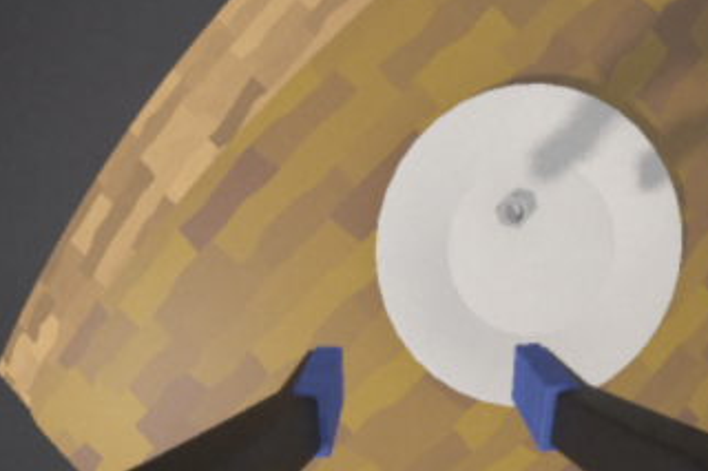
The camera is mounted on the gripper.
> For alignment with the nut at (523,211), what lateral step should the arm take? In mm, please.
Close to 59 mm right.
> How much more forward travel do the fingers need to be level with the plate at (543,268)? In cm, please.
Around 12.6 cm to go.
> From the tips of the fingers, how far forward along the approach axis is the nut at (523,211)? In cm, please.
Close to 11.9 cm.
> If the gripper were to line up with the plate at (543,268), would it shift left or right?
I'd say right.
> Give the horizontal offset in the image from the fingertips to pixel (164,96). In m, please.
Estimate: 0.150 m left.
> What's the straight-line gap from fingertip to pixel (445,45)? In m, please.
Distance is 0.191 m.
